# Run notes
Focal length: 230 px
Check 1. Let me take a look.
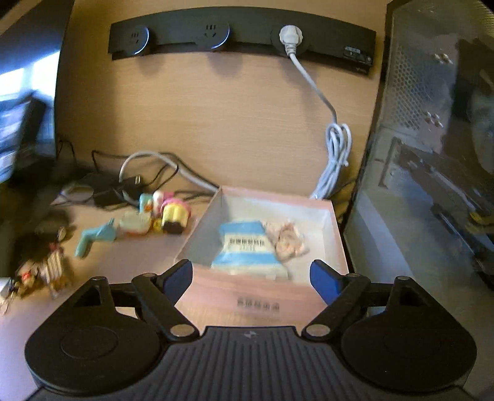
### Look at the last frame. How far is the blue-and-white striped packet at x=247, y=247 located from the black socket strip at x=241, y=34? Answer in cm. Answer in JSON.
{"estimate_cm": 33.1}

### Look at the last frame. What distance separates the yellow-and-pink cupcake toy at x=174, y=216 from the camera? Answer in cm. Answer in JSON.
{"estimate_cm": 35.4}

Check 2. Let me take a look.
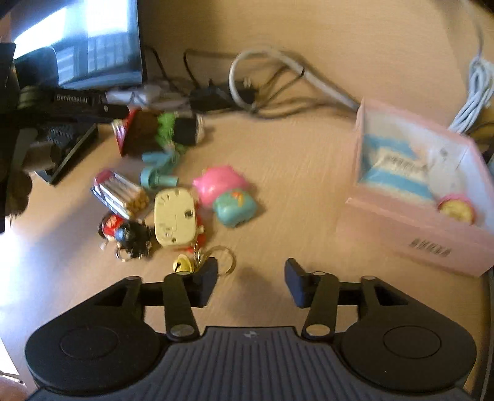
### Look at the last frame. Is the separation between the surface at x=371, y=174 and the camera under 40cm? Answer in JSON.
{"estimate": true}

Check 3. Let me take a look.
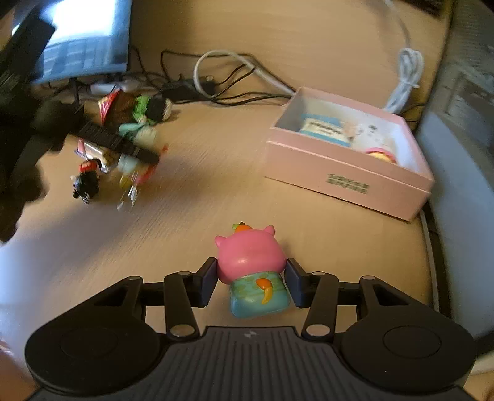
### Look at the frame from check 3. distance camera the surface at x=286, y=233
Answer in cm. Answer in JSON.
{"estimate_cm": 23.2}

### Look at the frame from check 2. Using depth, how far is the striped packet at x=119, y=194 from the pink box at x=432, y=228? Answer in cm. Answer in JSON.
{"estimate_cm": 32.1}

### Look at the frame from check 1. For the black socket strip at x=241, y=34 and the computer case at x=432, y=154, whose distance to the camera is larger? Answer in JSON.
{"estimate": "black socket strip"}

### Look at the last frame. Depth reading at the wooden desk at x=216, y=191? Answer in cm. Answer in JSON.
{"estimate_cm": 26.2}

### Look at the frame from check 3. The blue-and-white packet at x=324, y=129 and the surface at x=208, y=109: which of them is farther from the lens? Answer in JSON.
{"estimate": "surface at x=208, y=109"}

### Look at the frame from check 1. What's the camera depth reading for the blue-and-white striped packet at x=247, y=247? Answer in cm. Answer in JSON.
{"estimate_cm": 30.3}

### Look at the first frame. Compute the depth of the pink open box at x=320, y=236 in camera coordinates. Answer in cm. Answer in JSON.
{"estimate_cm": 36.7}

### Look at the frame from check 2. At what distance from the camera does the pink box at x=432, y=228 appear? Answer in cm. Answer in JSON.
{"estimate_cm": 16.3}

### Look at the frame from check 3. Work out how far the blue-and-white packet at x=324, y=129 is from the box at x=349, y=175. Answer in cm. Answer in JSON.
{"estimate_cm": 8.9}

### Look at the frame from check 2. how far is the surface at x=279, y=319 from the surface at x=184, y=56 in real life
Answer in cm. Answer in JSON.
{"estimate_cm": 46.2}

